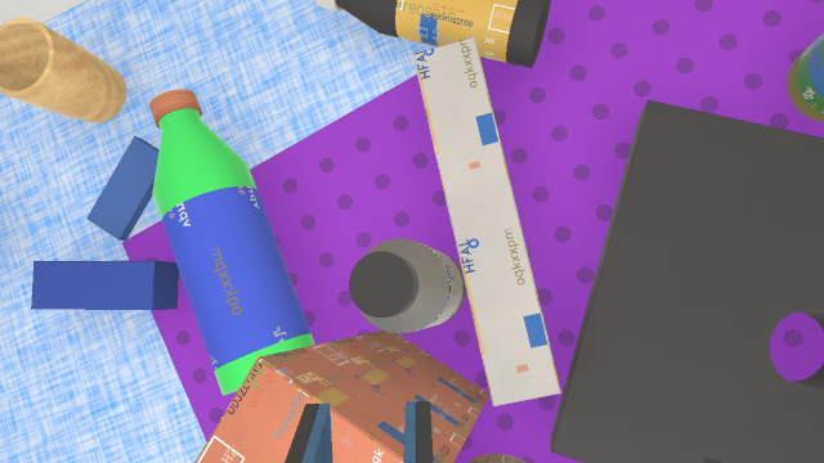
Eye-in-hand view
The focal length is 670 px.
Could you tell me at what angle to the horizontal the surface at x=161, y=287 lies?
90°.
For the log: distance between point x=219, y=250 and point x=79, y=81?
151 millimetres.
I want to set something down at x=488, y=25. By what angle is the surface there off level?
30°.
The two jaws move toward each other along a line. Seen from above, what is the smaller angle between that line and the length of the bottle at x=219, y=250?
69°.
